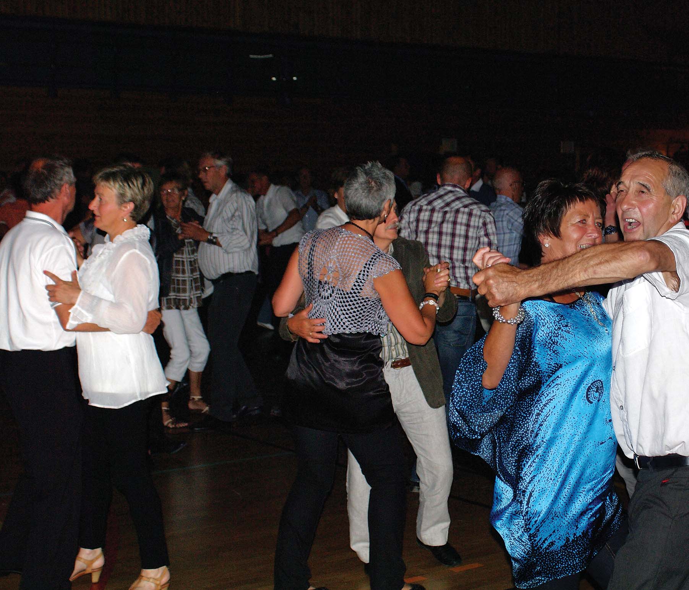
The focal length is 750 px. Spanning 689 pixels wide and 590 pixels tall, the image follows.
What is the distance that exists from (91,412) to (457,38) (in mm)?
13618

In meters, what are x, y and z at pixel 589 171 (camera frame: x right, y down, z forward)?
(1.49, -0.75, 4.57)

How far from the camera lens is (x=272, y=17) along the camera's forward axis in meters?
13.3

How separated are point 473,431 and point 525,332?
0.40m

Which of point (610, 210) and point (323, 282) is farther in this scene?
point (610, 210)

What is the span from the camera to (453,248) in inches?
181

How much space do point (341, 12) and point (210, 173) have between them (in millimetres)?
9511

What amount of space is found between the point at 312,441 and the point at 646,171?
1421 millimetres

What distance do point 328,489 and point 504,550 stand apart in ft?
4.11

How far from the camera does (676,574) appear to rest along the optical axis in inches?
76.5

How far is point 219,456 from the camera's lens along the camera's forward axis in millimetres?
4773

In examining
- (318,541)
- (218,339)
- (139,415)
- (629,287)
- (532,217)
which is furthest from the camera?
(218,339)

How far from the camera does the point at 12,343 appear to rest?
9.15 ft

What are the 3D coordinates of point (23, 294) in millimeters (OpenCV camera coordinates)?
(-1200, -1, 2811)

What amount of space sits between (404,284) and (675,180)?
38.8 inches

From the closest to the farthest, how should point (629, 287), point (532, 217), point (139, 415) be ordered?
1. point (629, 287)
2. point (532, 217)
3. point (139, 415)

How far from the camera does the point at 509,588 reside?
312 cm

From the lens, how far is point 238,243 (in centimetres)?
528

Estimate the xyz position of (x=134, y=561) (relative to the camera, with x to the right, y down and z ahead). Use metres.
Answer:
(-0.94, 1.19, 3.36)

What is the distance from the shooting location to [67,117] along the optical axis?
40.8 feet

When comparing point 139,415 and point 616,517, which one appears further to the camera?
point 139,415

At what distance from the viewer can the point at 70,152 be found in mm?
12500
